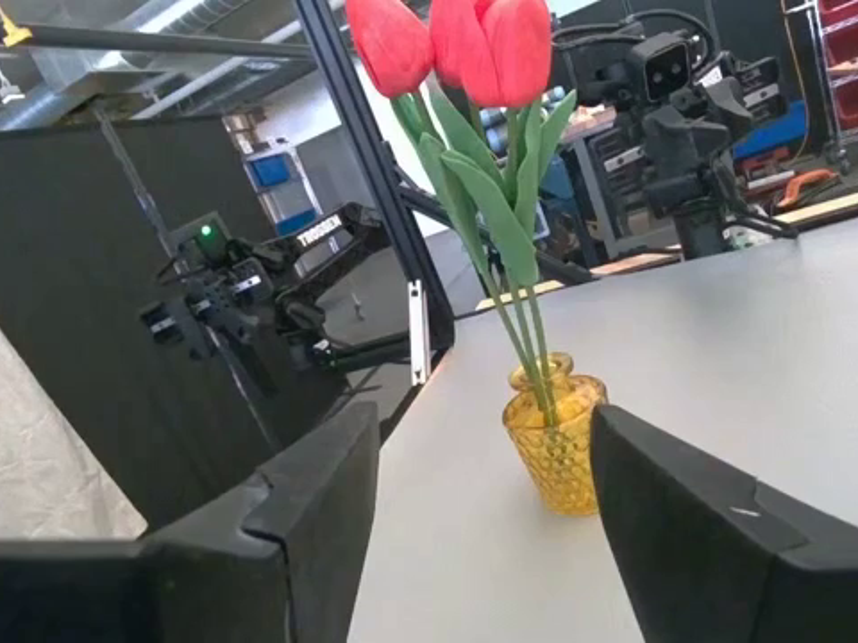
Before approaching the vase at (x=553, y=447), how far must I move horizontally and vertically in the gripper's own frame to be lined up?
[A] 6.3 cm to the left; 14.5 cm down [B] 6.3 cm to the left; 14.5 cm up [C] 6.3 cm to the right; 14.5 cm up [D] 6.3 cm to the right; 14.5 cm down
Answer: [D] 6.3 cm to the right; 14.5 cm down
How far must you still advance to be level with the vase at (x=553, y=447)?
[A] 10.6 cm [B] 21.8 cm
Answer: [B] 21.8 cm
